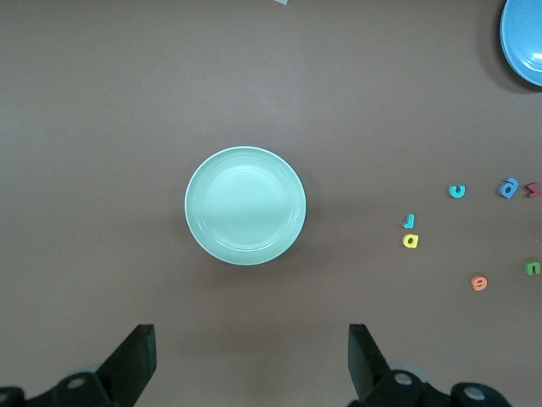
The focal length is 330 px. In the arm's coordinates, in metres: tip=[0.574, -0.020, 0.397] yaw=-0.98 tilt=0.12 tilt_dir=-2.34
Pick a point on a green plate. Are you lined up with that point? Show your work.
Green plate: pixel (246, 203)
Where the gripper would land: (261, 196)
Error right in the picture ≈ -0.026 m
Error up in the picture ≈ -0.012 m
Picture right, in the arm's axes = (cos(yaw), sin(yaw)) = (cos(-0.98), sin(-0.98)) = (0.557, -0.830)
Picture up, in the arm's axes = (-sin(yaw), cos(yaw)) = (0.830, 0.557)
Move = error right · picture right + error up · picture up = -0.026 · (0.557, -0.830) + (-0.012) · (0.830, 0.557) = (-0.024, 0.015) m
New position = tip + move = (0.574, -0.020) + (-0.024, 0.015) = (0.550, -0.005) m
Length of the move = √((-0.024)² + 0.015²) = 0.028 m
Lined up (within 0.02 m)? 0.028 ≥ 0.02, so no
